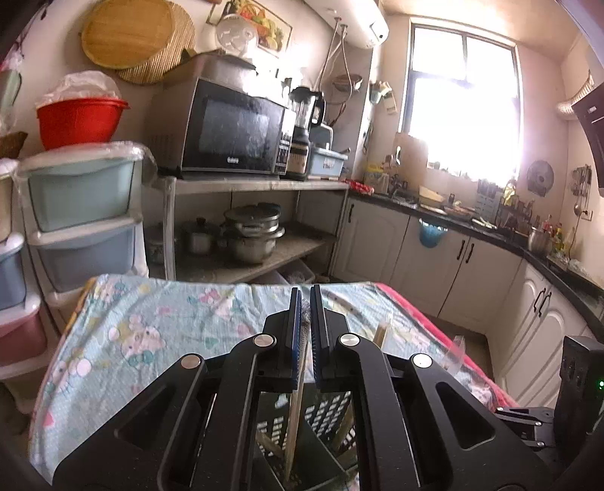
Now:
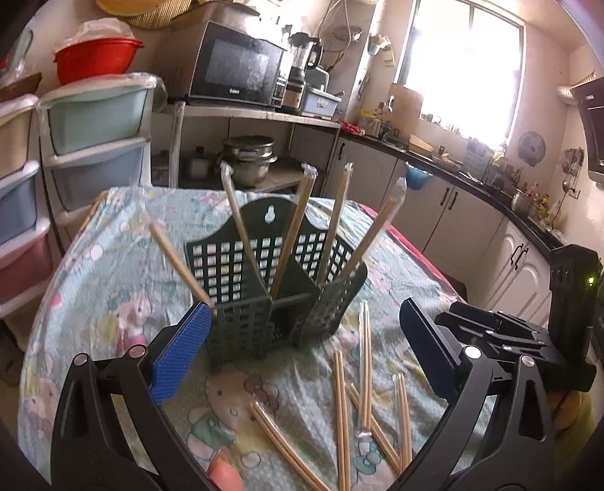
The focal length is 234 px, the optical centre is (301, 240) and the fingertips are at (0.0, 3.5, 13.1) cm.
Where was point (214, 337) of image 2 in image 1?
out of view
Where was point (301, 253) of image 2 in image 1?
[311, 413]
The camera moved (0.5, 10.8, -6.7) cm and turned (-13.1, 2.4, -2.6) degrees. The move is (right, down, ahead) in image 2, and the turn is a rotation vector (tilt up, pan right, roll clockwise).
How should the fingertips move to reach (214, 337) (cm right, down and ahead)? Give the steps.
In image 1: out of view, so can't triangulate
Depth ~ 18.5 cm
Right of the camera ~ -7.8 cm
Down from the camera ~ 8.6 cm
From the fingertips = (right, down, depth) - fingertips = (-7.8, 8.6, 18.5) - (0.0, 3.5, 13.1) = (-7.8, 5.1, 5.4) cm
Between the fingers? no
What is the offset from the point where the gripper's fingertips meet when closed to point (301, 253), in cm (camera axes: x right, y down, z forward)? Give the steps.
In image 1: (311, 413)
Lens distortion: too large to triangulate
Depth ~ 28.2 cm
Right of the camera = (x - centre x) * depth / focal length = (301 - 301) * 28.2 / 234 = 0.0 cm
Down from the camera = (y - centre y) * depth / focal length = (253 - 240) * 28.2 / 234 = 1.6 cm
From the fingertips = (right, down, depth) - fingertips = (0.0, 1.6, 28.2) - (0.0, 3.5, 13.1) = (0.0, -1.9, 15.1) cm
Between the fingers? no
